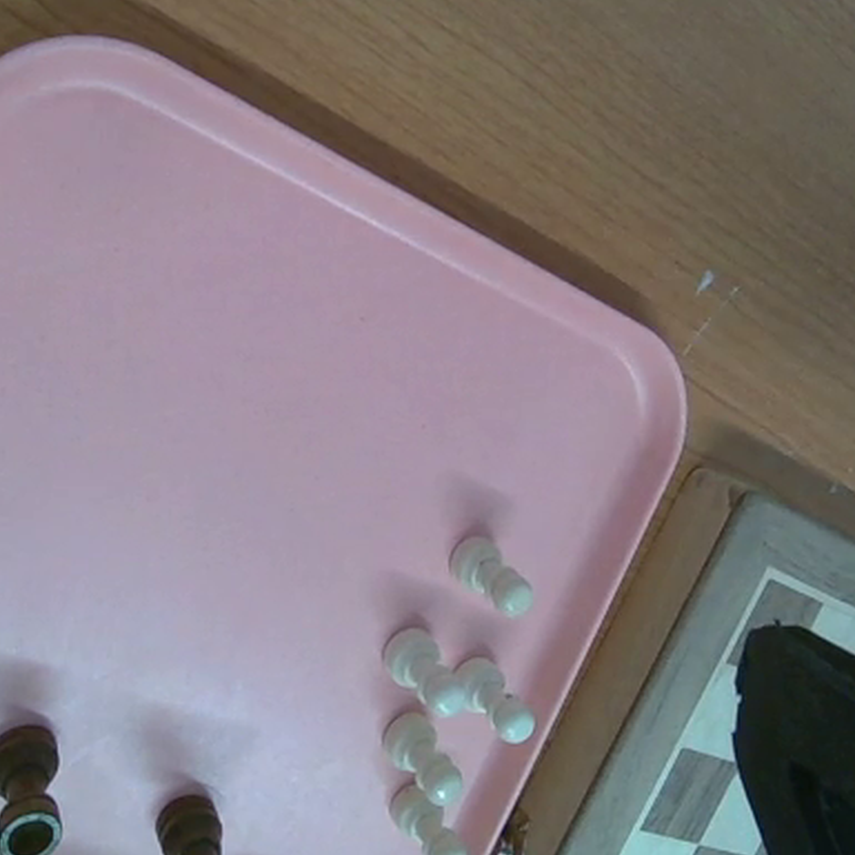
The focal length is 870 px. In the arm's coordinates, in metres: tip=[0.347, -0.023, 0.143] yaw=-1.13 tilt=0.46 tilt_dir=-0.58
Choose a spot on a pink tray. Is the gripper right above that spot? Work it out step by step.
Pink tray: pixel (183, 396)
Where the gripper would land: (132, 411)
Offset right in the image ≈ 0.012 m
Offset up in the image ≈ 0.003 m
Image right, in the arm's axes = (cos(yaw), sin(yaw)) = (cos(-1.13), sin(-1.13)) = (0.427, -0.904)
Image up, in the arm's axes = (-sin(yaw), cos(yaw)) = (0.904, 0.427)
Move = offset right × image right + offset up × image up = 0.012 × (0.427, -0.904) + 0.003 × (0.904, 0.427) = (0.008, -0.010) m
Goal = tip + move = (0.347, -0.023) + (0.008, -0.010) = (0.355, -0.033) m
Length of the move = √(0.008² + (-0.010)²) = 0.013 m
Lined up (within 0.02 m)? 0.013 < 0.02, so yes
